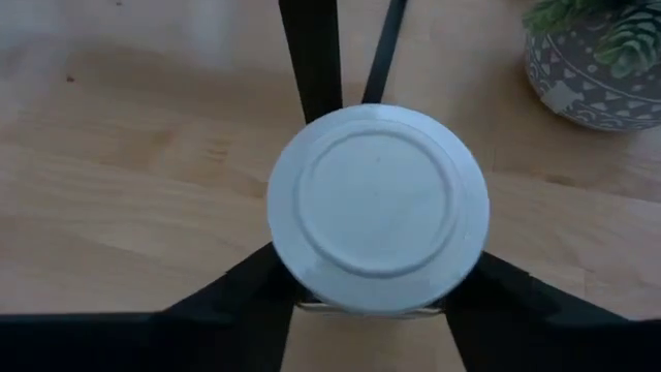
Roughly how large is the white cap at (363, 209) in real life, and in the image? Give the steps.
Actual size ~ 4.8 cm
Edges: (268, 209), (488, 209)
Size in the image = 488 - 268 = 220 px
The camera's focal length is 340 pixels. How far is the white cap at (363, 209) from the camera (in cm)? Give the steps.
Depth = focal length * actual size / size in the image = 340 * 4.8 / 220 = 7.4 cm
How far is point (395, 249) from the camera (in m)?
0.067
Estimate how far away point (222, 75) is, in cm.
22.1
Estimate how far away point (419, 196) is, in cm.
6.9
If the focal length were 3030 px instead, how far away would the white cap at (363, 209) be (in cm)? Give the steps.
Depth = focal length * actual size / size in the image = 3030 * 4.8 / 220 = 66.1 cm
